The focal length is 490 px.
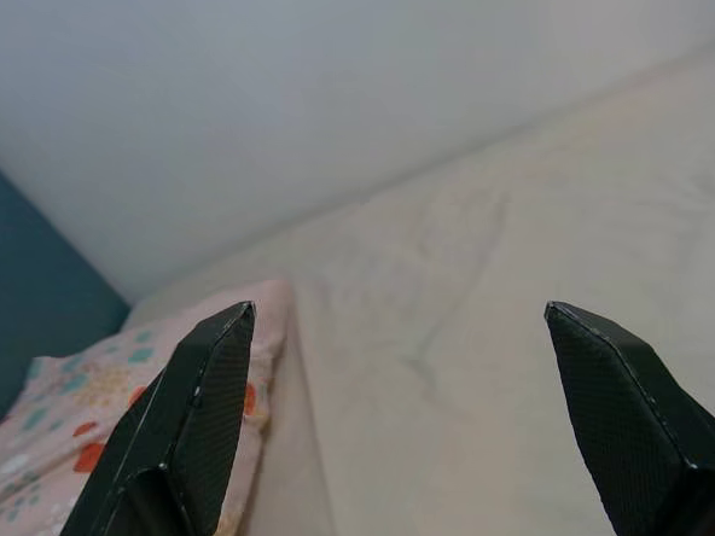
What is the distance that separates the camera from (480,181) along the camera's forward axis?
32.27 inches

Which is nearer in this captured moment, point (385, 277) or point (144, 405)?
point (144, 405)

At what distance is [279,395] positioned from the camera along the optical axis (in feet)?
2.027

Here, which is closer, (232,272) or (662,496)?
(662,496)

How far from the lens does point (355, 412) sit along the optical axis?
1.812ft

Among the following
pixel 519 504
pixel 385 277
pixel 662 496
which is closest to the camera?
pixel 662 496

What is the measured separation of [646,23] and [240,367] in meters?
1.015

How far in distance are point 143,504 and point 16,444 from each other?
566 millimetres

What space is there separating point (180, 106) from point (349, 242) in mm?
366

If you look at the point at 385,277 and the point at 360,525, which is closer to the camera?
the point at 360,525

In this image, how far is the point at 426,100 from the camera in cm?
85.6

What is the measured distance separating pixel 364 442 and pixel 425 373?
10.1cm

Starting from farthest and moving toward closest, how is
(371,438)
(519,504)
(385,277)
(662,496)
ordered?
(385,277)
(371,438)
(519,504)
(662,496)

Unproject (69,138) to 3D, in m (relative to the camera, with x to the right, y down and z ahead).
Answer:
(-0.491, -0.221, 0.829)

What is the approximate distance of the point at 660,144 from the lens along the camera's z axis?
2.418 feet

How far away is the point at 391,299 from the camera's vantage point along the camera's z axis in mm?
671

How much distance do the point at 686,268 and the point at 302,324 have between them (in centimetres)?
47.8

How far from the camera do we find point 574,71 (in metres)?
0.864

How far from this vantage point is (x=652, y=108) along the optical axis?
0.808 metres

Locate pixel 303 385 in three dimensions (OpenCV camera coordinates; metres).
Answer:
(-0.067, 0.146, 0.615)

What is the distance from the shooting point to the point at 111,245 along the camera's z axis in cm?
92.1

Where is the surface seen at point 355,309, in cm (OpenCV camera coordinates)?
(-0.2, 5.8, 68.7)

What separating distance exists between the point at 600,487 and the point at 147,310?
0.914 m
